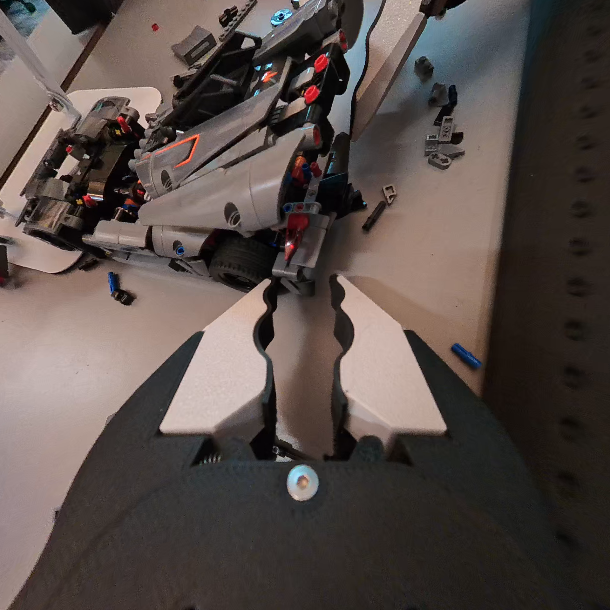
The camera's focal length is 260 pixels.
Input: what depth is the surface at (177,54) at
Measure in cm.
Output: 28.7 cm
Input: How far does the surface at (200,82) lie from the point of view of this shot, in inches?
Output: 4.9 in
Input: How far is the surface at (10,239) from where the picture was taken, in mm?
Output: 259 mm
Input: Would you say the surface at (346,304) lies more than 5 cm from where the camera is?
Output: Yes
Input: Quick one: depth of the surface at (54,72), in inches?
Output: 13.8 in
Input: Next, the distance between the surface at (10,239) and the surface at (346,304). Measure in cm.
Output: 35.7 cm
